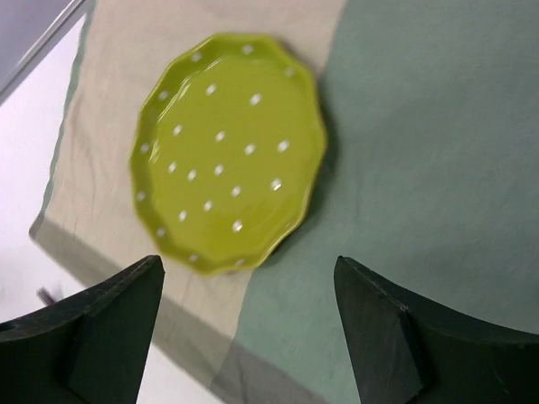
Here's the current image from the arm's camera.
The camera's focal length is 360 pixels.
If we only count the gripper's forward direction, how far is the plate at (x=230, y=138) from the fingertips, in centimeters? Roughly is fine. About 16cm.
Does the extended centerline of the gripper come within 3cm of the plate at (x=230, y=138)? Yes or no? No.
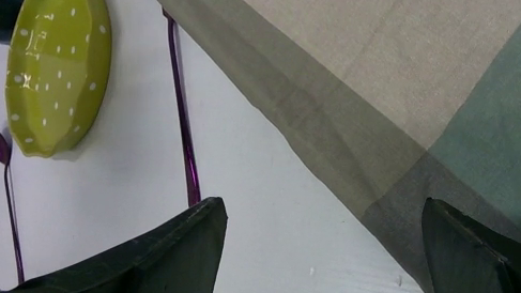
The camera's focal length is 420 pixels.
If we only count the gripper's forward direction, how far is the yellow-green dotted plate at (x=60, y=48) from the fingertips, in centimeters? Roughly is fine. About 27cm.
